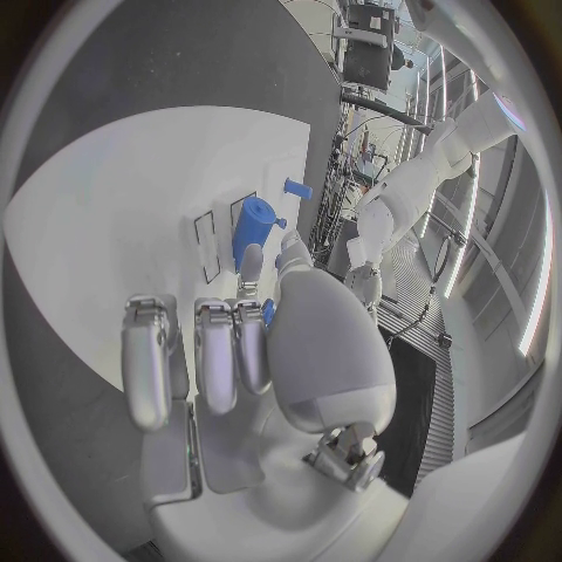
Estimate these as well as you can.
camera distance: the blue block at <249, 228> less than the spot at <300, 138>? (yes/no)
yes
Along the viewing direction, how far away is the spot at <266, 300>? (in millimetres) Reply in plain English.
Around 354 millimeters.
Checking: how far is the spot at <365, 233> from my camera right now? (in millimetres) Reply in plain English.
The camera is 283 millimeters from the spot at <365, 233>.
